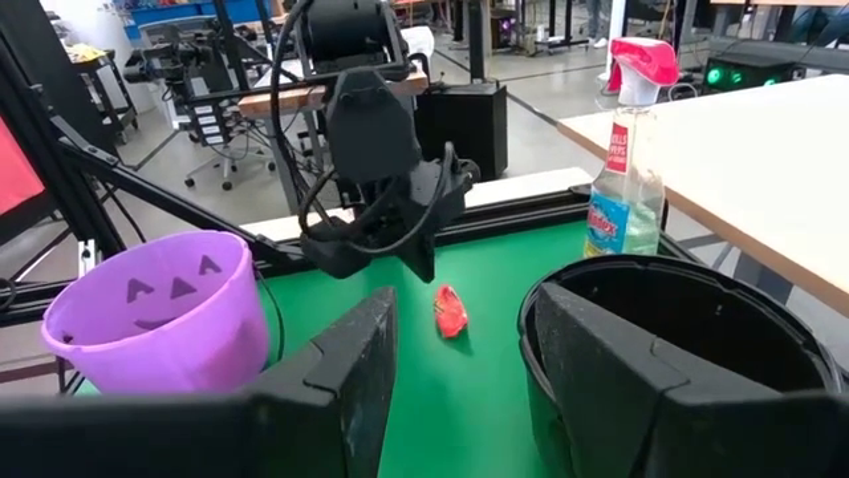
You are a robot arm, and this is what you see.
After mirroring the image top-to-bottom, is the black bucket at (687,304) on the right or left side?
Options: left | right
right
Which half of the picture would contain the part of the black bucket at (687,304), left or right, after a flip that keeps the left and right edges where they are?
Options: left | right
right
